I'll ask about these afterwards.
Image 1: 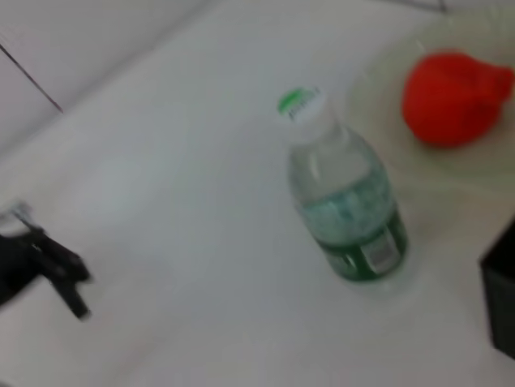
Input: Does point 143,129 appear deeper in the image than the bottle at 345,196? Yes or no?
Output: yes
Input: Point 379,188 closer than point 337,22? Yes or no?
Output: yes
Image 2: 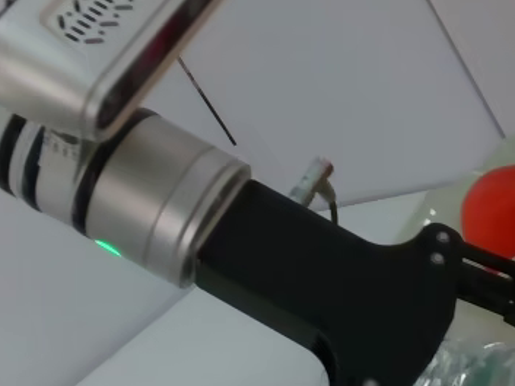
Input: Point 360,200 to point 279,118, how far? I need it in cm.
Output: approximately 12.5 centimetres
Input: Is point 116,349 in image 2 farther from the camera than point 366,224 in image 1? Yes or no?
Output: yes
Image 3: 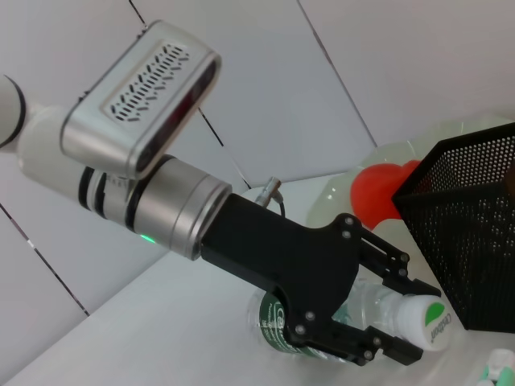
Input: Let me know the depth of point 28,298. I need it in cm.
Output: approximately 83.7 centimetres
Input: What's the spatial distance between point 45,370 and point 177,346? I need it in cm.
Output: approximately 30.6 centimetres
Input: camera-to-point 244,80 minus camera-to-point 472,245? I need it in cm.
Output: approximately 54.1 centimetres
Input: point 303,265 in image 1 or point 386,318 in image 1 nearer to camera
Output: point 386,318 in image 1
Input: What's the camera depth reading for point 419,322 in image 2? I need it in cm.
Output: approximately 29.7 centimetres
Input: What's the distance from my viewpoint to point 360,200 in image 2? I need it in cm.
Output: approximately 92.8 centimetres
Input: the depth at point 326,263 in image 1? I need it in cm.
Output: approximately 39.8 centimetres
